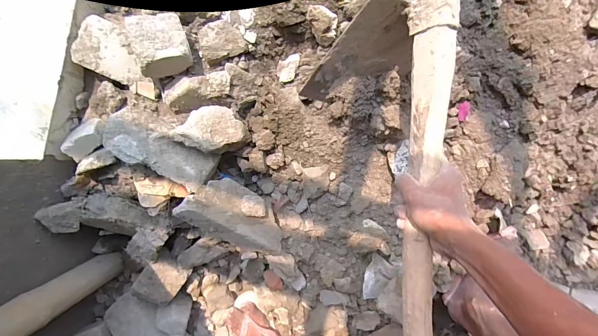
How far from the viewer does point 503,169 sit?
61.3 cm

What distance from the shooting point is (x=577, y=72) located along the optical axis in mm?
544

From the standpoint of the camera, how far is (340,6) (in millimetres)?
599

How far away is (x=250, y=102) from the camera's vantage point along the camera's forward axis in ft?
2.07

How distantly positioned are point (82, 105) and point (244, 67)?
1.169 feet

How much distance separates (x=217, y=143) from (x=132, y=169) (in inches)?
7.78

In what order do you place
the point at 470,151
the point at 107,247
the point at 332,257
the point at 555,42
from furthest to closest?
the point at 107,247, the point at 332,257, the point at 470,151, the point at 555,42

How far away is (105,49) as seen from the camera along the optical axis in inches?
23.88

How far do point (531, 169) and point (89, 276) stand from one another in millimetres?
1033

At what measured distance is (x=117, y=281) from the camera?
0.90 m

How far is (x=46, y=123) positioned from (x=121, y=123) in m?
0.16

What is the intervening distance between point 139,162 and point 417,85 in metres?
0.51

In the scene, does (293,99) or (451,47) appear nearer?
(451,47)

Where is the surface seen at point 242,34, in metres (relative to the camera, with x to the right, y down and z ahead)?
(-0.113, -0.267, 0.619)

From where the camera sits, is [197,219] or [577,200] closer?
[197,219]

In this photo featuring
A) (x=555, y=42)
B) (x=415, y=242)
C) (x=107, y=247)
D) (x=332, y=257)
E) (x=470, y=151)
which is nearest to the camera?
(x=415, y=242)

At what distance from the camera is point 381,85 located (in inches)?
21.83

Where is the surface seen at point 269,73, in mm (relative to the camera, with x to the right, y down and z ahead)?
(-63, -207, 678)

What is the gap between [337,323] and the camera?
0.72 metres

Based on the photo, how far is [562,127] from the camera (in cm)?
62.8

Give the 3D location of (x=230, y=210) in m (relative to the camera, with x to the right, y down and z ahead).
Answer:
(-0.133, 0.083, 0.609)

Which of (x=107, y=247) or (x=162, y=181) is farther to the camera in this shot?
(x=107, y=247)

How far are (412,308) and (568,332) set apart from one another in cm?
17.0
